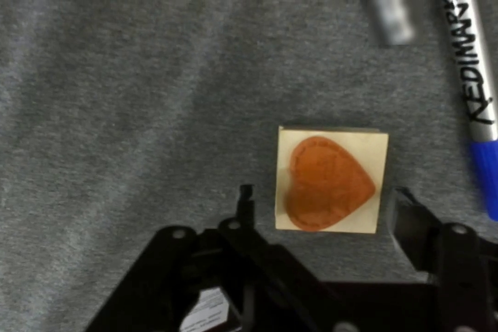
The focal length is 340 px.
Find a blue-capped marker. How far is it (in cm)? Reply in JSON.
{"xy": [493, 151], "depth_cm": 16.7}
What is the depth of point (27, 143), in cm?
18.1
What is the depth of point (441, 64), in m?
0.169
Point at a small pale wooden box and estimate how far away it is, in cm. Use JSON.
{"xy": [364, 142], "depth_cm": 16.3}
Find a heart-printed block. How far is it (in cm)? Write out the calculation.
Location: (331, 187)
Edge pixels: (293, 149), (344, 217)
Apparent size = sqrt((344 - 293)^2 + (217 - 149)^2) = 85 px
Real size ≈ 4.3 cm
Distance = focal length * real size / apparent size = 340 * 4.3 / 85 = 17.2 cm
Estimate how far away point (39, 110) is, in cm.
17.6
